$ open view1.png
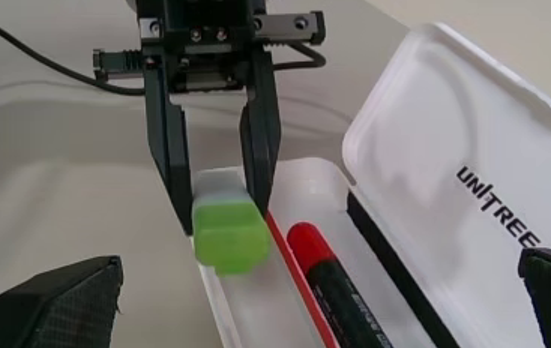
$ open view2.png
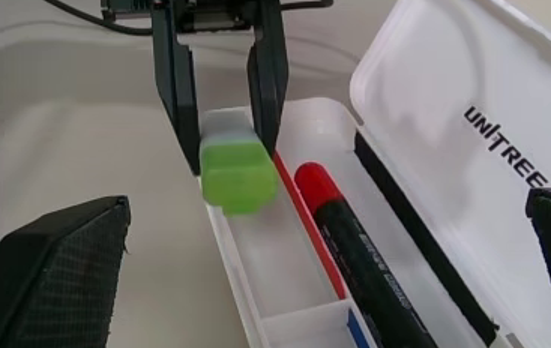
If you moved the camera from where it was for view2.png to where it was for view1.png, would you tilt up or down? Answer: Up.
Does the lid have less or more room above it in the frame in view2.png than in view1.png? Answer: Less.
